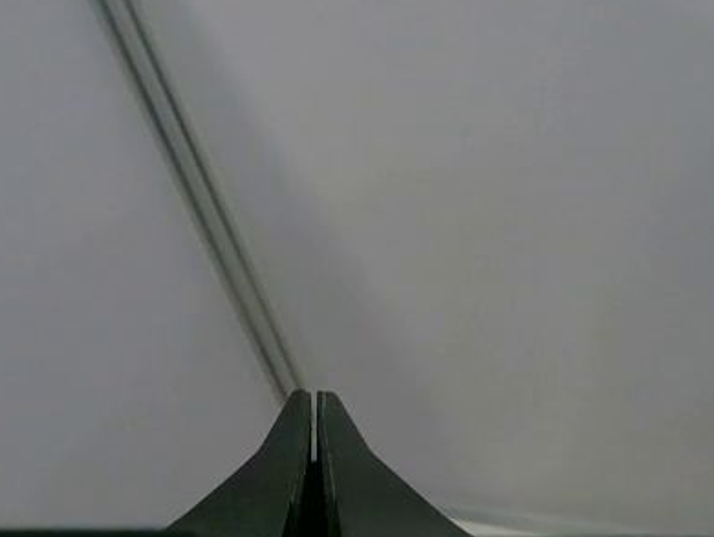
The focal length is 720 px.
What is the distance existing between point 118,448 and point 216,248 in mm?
230

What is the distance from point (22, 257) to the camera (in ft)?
1.878

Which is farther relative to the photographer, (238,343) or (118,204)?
(238,343)

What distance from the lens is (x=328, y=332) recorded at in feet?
2.613

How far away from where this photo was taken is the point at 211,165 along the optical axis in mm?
727

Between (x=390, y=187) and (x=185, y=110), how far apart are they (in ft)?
0.710

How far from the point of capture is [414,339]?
74.6cm

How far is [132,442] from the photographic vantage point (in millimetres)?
665

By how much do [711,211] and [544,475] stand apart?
1.186 ft

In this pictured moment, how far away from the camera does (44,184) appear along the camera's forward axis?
1.950ft

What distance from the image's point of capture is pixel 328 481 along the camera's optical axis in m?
0.095

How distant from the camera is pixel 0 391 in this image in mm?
550

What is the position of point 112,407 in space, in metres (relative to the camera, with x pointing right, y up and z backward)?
(-0.225, -0.128, -0.645)

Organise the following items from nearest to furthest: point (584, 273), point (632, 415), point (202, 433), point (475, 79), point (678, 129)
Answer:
point (678, 129) → point (475, 79) → point (584, 273) → point (632, 415) → point (202, 433)

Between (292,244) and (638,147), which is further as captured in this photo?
(292,244)

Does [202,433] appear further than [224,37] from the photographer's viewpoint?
Yes

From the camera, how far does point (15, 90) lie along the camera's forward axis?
1.886ft

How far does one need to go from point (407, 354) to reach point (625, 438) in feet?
0.759

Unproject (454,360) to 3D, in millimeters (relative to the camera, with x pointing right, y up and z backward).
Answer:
(100, -95, -740)

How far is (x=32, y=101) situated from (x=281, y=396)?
17.21 inches

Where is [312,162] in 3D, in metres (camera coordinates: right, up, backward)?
(-0.042, 0.097, -0.673)

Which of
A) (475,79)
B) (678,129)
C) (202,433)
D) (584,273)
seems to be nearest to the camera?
(678,129)

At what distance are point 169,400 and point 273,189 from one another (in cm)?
23.4
